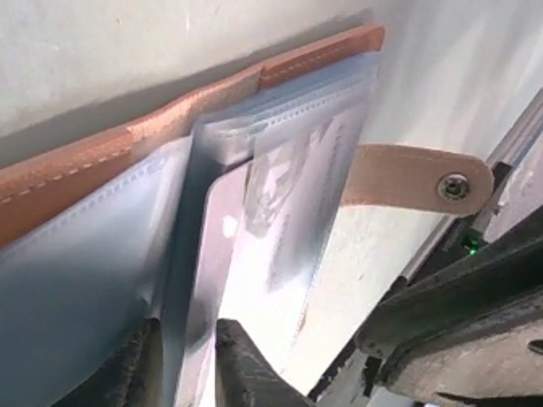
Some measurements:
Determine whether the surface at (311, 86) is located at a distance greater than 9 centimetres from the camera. yes
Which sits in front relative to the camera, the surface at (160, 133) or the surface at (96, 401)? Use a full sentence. Looking at the surface at (160, 133) and the surface at (96, 401), what sits nearer the lens is the surface at (96, 401).
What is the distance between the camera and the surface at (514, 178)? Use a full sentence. As far as I can tell, the surface at (514, 178) is 55.8 centimetres from the camera.
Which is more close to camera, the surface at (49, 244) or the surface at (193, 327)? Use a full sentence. Measured from the camera, the closer of the surface at (49, 244) and the surface at (193, 327) is the surface at (49, 244).
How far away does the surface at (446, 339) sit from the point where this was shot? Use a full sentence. The photo places the surface at (446, 339) at a depth of 16.8 centimetres.
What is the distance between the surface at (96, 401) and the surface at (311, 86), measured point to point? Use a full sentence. Taking depth into account, the surface at (96, 401) and the surface at (311, 86) are 8.9 centimetres apart.
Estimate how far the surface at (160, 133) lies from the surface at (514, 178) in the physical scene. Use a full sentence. From the surface at (514, 178) to the surface at (160, 133) it is 48.5 centimetres.
